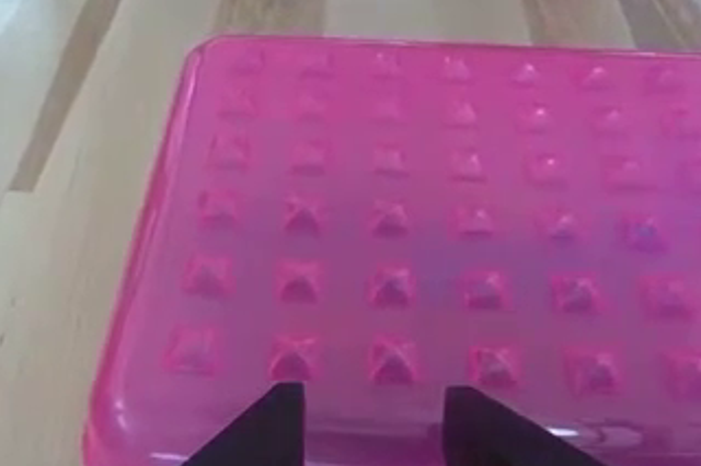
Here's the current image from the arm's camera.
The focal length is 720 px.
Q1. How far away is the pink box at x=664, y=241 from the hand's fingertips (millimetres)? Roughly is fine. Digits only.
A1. 73

